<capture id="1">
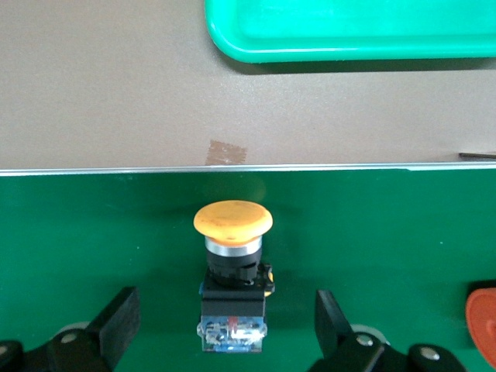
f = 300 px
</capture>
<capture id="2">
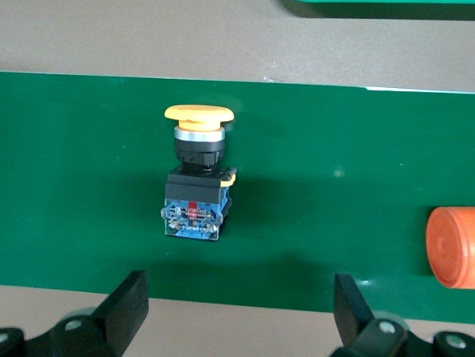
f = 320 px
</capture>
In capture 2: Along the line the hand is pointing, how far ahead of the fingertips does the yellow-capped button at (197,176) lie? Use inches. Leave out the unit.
0.9
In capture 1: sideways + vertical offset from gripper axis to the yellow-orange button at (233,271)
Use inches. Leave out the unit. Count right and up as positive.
[0.1, 0.8]
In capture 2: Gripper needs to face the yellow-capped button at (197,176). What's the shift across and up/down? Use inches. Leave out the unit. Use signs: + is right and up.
[-1.1, 2.0]
